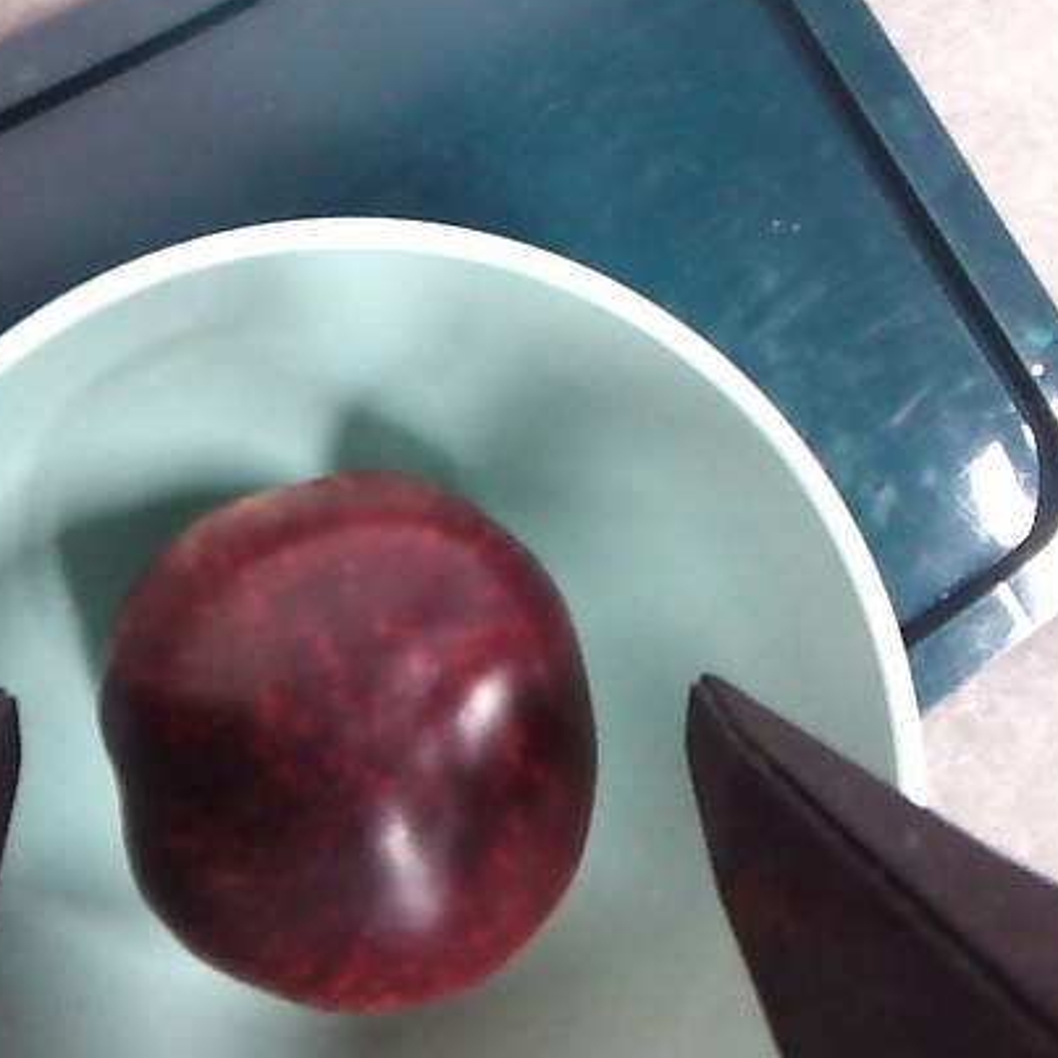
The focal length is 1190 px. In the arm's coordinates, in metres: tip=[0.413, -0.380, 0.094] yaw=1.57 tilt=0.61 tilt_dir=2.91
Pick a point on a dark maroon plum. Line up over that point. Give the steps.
Dark maroon plum: pixel (353, 736)
Where the gripper would land: (368, 716)
Offset right in the picture ≈ -0.003 m
Offset up in the picture ≈ -0.002 m
Picture right, in the arm's axes = (cos(yaw), sin(yaw)) = (cos(1.57), sin(1.57)) = (0.001, 1.000)
Picture up, in the arm's axes = (-sin(yaw), cos(yaw)) = (-1.000, 0.001)
Move = offset right · picture right + offset up · picture up = -0.003 · (0.001, 1.000) + (-0.002) · (-1.000, 0.001) = (0.002, -0.003) m
Target = tip + move = (0.413, -0.380) + (0.002, -0.003) = (0.415, -0.383) m
Length of the move = √(0.002² + (-0.003)²) = 0.004 m
Lined up before the move (within 0.02 m)? 0.004 < 0.02, so yes
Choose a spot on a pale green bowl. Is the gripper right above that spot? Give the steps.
Pale green bowl: pixel (733, 484)
Where the gripper would land: (368, 716)
Offset right in the picture ≈ 0.050 m
Offset up in the picture ≈ 0.029 m
Picture right, in the arm's axes = (cos(yaw), sin(yaw)) = (cos(1.57), sin(1.57)) = (0.001, 1.000)
Picture up, in the arm's axes = (-sin(yaw), cos(yaw)) = (-1.000, 0.001)
Move = offset right · picture right + offset up · picture up = 0.050 · (0.001, 1.000) + 0.029 · (-1.000, 0.001) = (-0.029, 0.050) m
Target = tip + move = (0.413, -0.380) + (-0.029, 0.050) = (0.384, -0.330) m
Length of the move = √((-0.029)² + 0.050²) = 0.058 m
Lined up (within 0.02 m)? 0.058 ≥ 0.02, so no
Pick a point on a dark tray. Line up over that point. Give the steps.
Dark tray: pixel (550, 114)
Where the gripper would land: (368, 716)
Offset right in the picture ≈ 0.039 m
Offset up in the picture ≈ 0.098 m
Picture right, in the arm's axes = (cos(yaw), sin(yaw)) = (cos(1.57), sin(1.57)) = (0.001, 1.000)
Picture up, in the arm's axes = (-sin(yaw), cos(yaw)) = (-1.000, 0.001)
Move = offset right · picture right + offset up · picture up = 0.039 · (0.001, 1.000) + 0.098 · (-1.000, 0.001) = (-0.098, 0.039) m
Target = tip + move = (0.413, -0.380) + (-0.098, 0.039) = (0.315, -0.341) m
Length of the move = √((-0.098)² + 0.039²) = 0.105 m
Lined up before the move (within 0.02 m)? 0.105 ≥ 0.02, so no
